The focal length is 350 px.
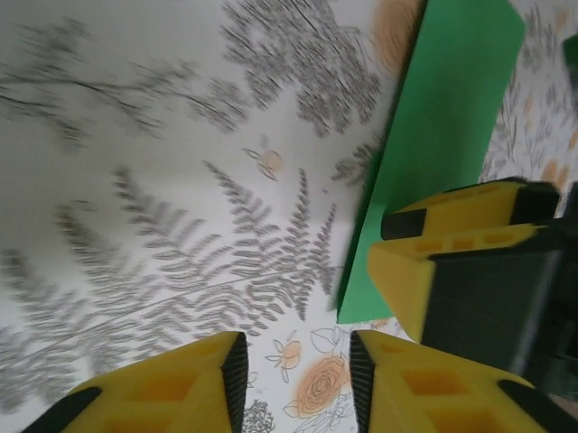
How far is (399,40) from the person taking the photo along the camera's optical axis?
0.165 m

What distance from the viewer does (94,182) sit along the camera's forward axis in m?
0.106

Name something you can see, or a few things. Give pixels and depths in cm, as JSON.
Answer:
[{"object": "sheet", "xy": [442, 135], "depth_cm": 20.2}]

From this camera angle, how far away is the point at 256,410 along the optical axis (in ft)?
0.587

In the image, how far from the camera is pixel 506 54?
0.220 meters

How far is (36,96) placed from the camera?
92 millimetres

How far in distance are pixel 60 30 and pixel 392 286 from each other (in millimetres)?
136

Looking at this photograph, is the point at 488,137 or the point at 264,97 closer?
the point at 264,97

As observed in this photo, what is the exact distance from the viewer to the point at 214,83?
4.69 inches

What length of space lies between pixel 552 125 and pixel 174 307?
34.0 centimetres

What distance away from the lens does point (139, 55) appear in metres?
0.103

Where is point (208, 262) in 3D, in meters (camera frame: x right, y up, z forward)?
(-0.033, -0.018, 0.137)

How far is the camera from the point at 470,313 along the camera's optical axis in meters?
0.119

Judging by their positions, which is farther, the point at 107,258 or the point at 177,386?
the point at 107,258

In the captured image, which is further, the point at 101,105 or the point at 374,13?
the point at 374,13

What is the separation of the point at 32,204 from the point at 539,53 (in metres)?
0.317

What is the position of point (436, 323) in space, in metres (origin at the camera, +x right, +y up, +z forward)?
(0.052, -0.038, 0.126)

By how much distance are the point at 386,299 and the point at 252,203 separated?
68 millimetres
